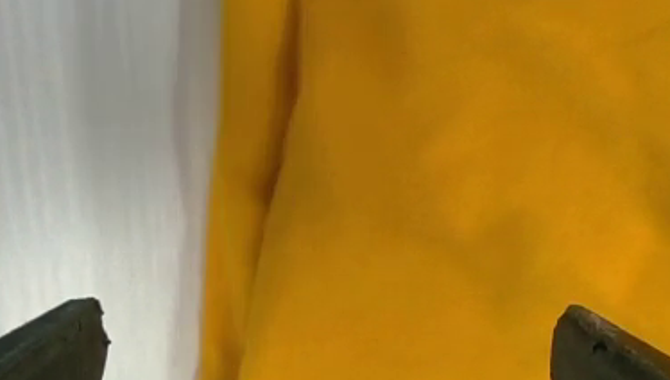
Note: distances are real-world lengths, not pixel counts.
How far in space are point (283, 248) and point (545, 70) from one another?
9.5 cm

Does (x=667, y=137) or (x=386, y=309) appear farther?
(x=667, y=137)

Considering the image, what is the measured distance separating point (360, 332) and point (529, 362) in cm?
6.0

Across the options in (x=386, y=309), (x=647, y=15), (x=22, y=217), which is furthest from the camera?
(x=647, y=15)

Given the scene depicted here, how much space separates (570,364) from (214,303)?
0.368ft

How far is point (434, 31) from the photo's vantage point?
213 millimetres

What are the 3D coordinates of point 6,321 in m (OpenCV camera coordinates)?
(-0.087, 0.035, 0.201)

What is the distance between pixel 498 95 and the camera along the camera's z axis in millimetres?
226

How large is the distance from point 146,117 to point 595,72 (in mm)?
136

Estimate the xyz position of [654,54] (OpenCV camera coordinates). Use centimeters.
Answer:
(10.1, -4.3, 24.8)

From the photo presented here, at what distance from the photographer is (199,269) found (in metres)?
0.217

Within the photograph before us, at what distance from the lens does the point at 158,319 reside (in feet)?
0.712

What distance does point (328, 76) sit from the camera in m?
0.202

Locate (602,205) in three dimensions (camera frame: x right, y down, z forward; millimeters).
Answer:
(86, 5, 251)

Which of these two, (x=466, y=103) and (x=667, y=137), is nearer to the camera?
(x=466, y=103)

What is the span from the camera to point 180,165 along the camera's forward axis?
206mm

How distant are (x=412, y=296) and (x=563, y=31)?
90 millimetres

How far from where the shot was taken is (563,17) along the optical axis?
230mm

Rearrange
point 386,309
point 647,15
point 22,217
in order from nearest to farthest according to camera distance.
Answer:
point 22,217
point 386,309
point 647,15

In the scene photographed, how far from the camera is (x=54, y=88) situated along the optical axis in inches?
7.42

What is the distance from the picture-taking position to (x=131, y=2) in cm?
19.0

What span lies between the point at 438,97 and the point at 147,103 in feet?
0.258

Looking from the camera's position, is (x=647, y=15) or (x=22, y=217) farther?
(x=647, y=15)
